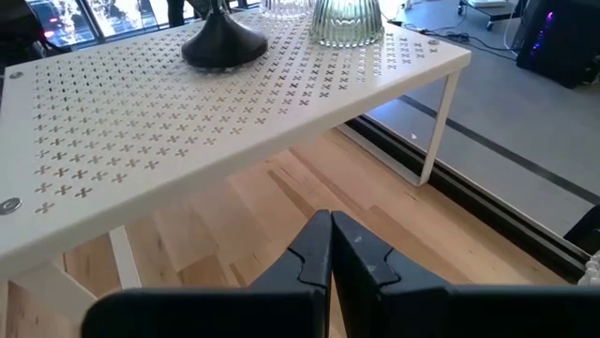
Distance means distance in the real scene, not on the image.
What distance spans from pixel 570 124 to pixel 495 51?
112.9cm

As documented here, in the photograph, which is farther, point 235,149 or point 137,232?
point 137,232

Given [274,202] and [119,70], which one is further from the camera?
[274,202]

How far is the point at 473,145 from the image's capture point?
165.4cm

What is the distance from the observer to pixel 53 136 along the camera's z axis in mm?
183

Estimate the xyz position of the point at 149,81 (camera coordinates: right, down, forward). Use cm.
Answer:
(-12.1, -6.9, 23.4)

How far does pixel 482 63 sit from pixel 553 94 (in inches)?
23.02

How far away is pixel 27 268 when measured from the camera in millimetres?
130

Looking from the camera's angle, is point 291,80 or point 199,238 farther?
point 199,238

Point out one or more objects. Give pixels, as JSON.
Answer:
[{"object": "greenish glass holder", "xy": [346, 19]}]

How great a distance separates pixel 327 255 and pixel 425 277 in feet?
0.07

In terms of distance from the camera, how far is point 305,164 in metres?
0.38

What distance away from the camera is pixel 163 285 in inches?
10.68

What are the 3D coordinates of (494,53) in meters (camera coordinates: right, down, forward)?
(1.622, -0.997, 2.564)

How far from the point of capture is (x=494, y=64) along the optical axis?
239.7 centimetres

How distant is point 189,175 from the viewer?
0.511ft

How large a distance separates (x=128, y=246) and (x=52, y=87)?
0.517 ft

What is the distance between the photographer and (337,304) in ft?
0.83
